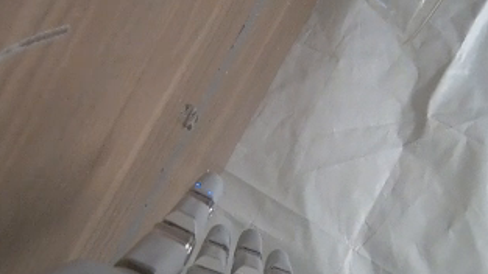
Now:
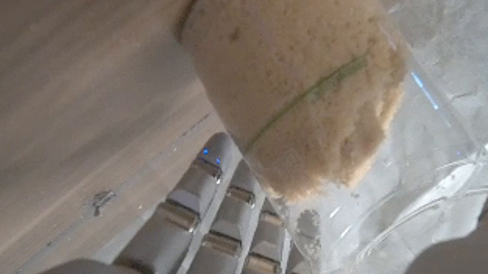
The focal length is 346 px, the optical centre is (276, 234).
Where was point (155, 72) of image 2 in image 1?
out of view
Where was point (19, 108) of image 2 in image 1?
out of view
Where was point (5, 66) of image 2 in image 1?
out of view
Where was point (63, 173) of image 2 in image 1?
[174, 34]
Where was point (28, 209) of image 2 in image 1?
[157, 78]
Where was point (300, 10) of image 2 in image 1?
out of view
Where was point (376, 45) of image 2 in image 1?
out of view
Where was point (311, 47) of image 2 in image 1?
out of view
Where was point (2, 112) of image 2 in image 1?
out of view
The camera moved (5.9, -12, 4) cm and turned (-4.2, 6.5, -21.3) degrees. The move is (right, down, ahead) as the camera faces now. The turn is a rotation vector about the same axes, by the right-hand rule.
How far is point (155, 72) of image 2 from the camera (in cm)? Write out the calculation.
In image 1: out of view, so can't triangulate
Estimated depth ≈ 13.4 cm
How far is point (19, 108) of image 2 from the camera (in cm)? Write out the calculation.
In image 1: out of view, so can't triangulate
Estimated depth ≈ 9.2 cm
